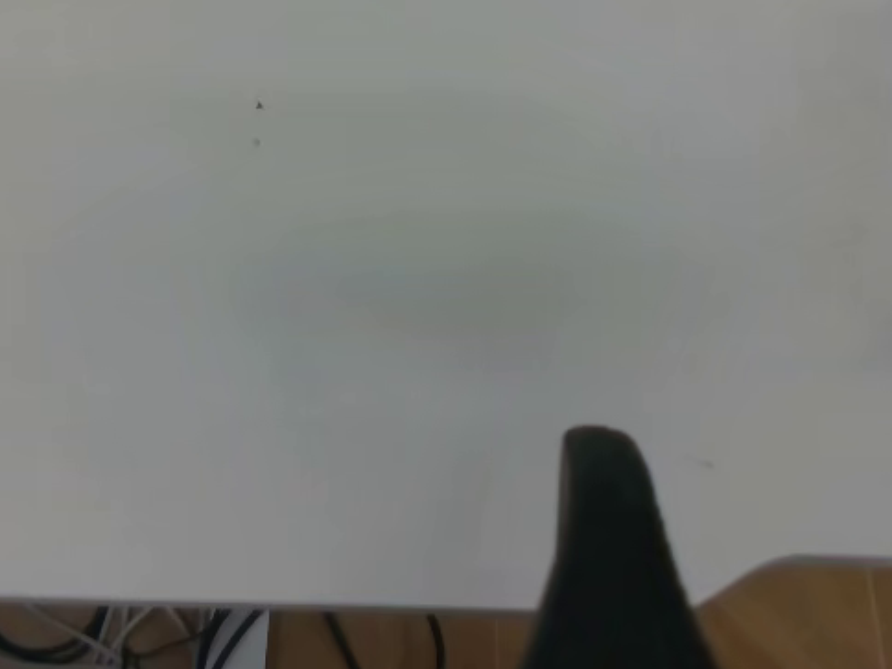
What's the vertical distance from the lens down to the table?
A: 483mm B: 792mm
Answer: A
